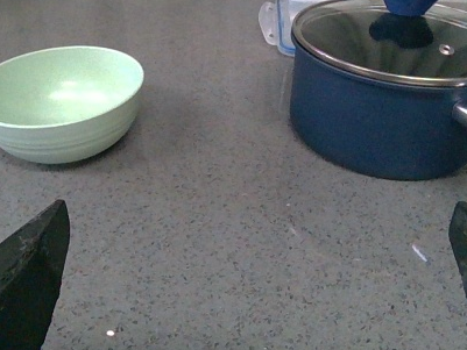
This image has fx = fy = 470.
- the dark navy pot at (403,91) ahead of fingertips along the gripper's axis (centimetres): 20
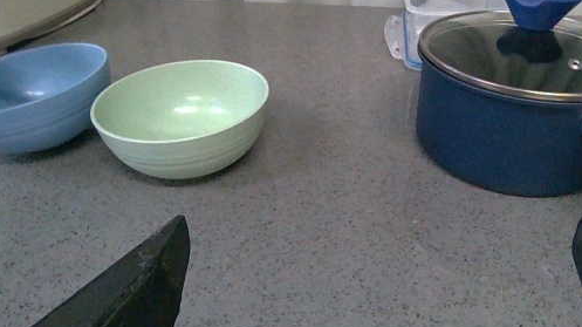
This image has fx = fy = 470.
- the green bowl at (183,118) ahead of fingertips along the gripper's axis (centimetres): 29
